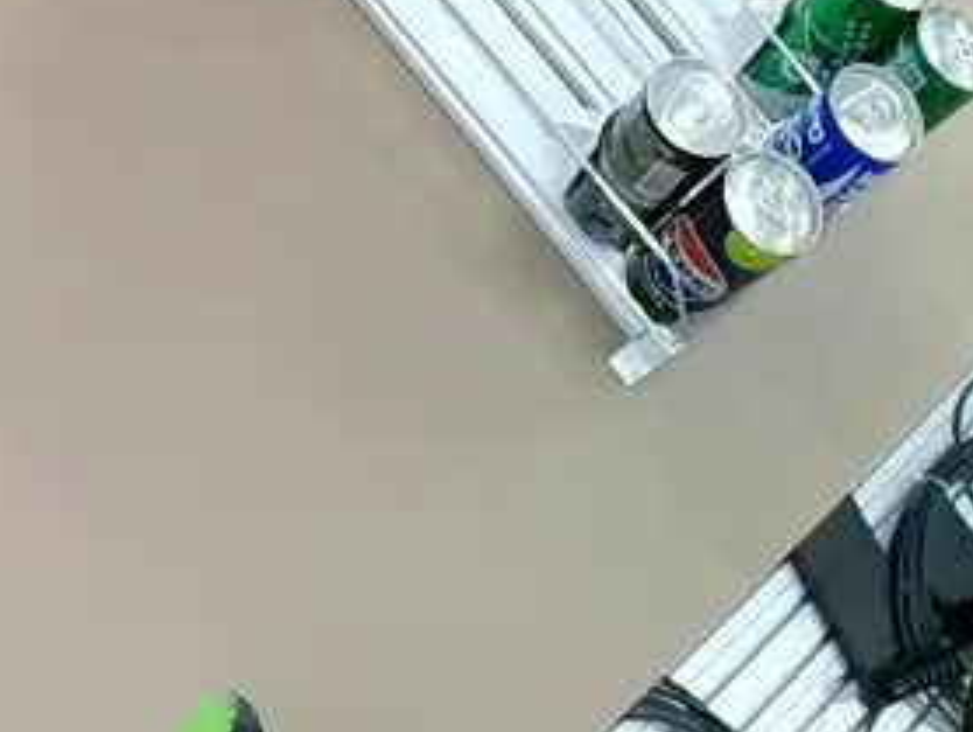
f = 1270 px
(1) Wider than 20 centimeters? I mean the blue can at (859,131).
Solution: no
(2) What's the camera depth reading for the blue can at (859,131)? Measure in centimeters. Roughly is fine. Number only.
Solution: 58
